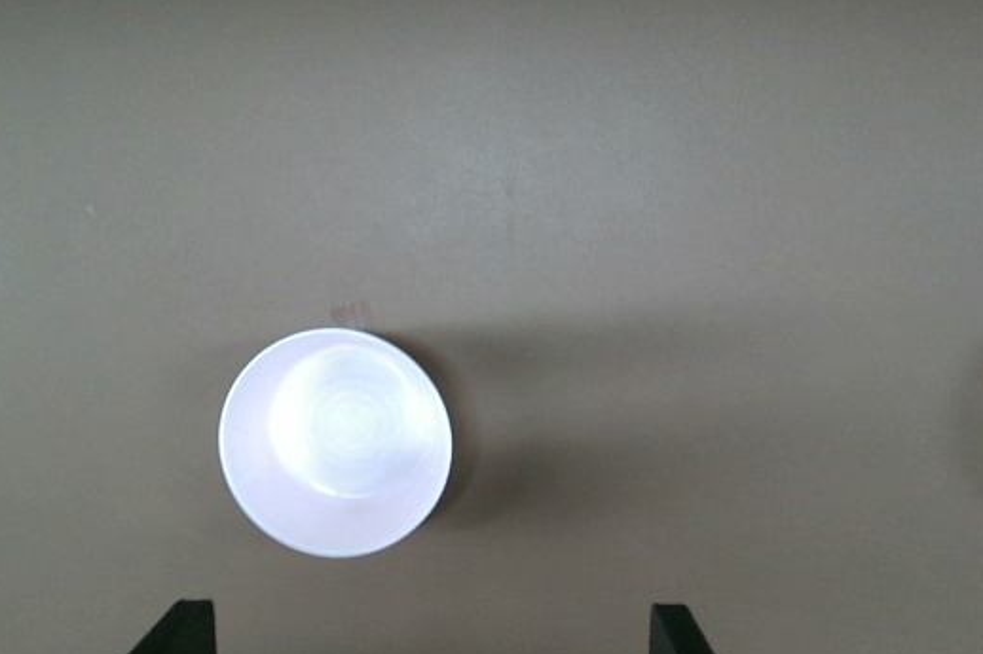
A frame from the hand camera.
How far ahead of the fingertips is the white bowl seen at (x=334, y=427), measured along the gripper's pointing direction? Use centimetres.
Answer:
25.1 cm more.
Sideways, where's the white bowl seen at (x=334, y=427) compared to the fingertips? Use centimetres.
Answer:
Something like 7.3 cm left.
